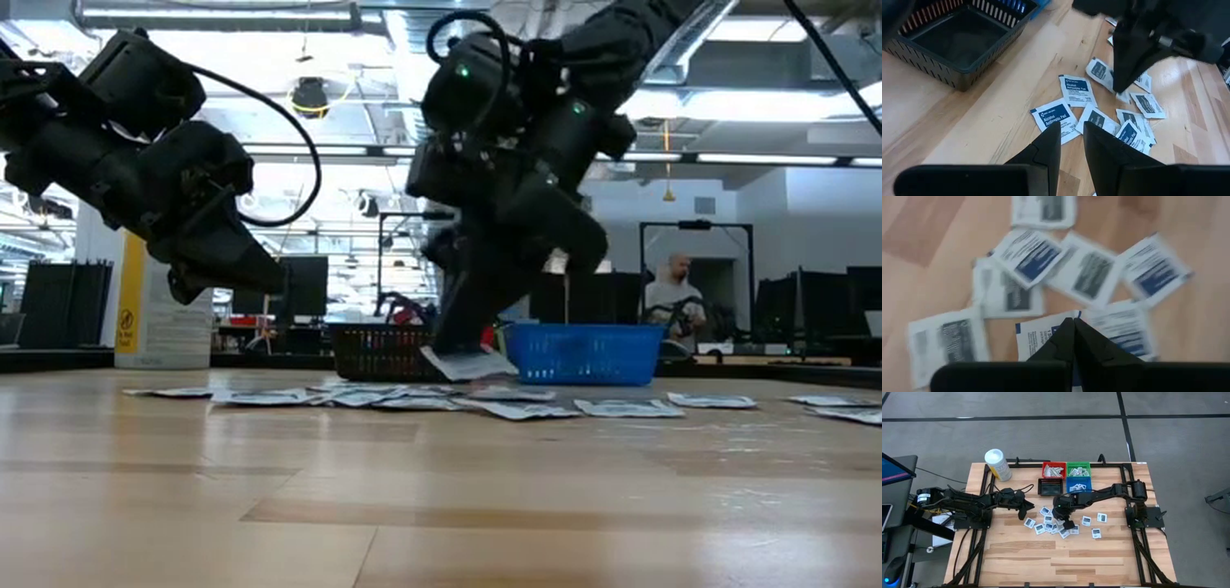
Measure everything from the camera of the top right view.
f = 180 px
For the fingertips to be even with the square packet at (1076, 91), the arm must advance 5.3 inches.
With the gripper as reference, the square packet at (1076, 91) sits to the right.
